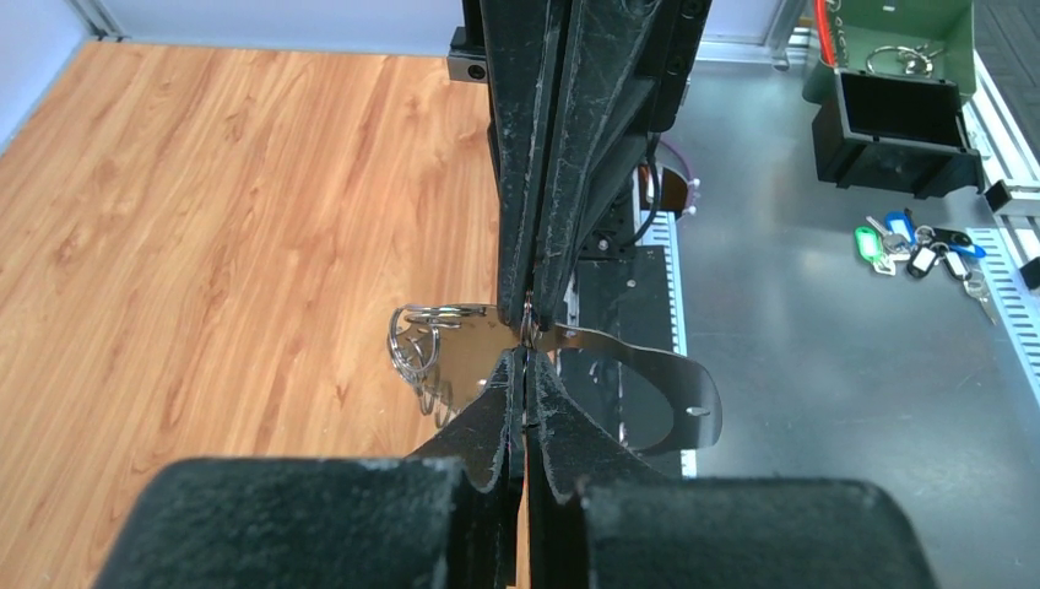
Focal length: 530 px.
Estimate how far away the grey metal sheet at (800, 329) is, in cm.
57.1
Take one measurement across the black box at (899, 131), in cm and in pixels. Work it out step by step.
Actual size ~ 13.5 cm
Edge pixels: (893, 189), (905, 79)
Size in pixels = sqrt((905 - 893)**2 + (189 - 79)**2) = 111 px
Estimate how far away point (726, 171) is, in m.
0.652
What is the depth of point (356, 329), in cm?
54.5
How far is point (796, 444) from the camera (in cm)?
48.7
